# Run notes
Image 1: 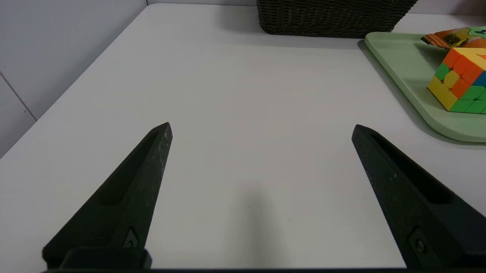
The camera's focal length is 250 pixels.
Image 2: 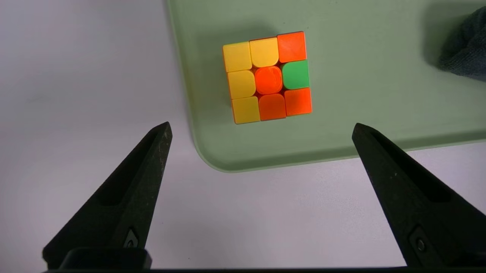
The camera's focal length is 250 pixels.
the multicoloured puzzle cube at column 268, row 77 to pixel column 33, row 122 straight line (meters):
0.235
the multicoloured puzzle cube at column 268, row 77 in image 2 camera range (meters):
0.168
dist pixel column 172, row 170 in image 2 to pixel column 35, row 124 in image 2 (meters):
0.141
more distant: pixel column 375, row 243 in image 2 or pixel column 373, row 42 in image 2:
pixel column 375, row 243 in image 2
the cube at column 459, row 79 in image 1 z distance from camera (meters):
0.275
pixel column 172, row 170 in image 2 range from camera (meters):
0.248
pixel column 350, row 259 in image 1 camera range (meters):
0.169
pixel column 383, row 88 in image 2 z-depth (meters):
0.222
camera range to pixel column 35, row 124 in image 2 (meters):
0.239
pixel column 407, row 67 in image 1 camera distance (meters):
0.363
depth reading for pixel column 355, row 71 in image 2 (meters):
0.219
